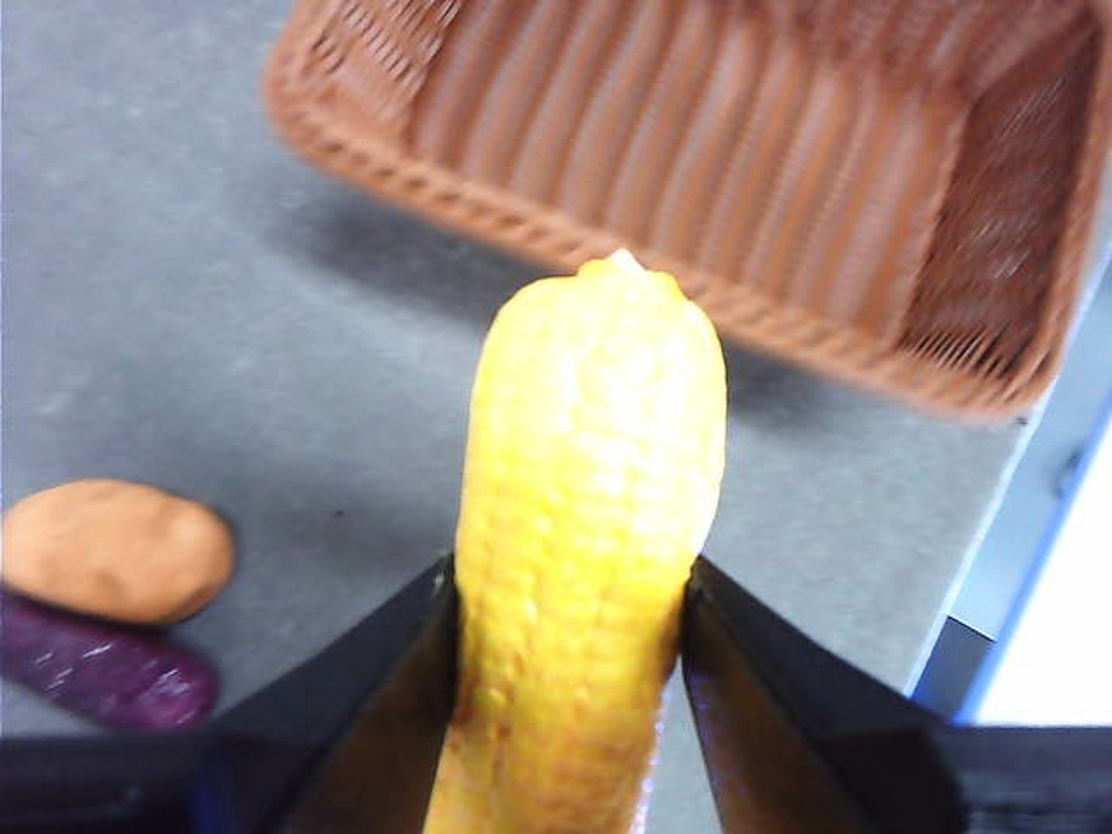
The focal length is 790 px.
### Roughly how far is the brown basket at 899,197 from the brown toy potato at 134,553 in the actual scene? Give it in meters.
0.395 m

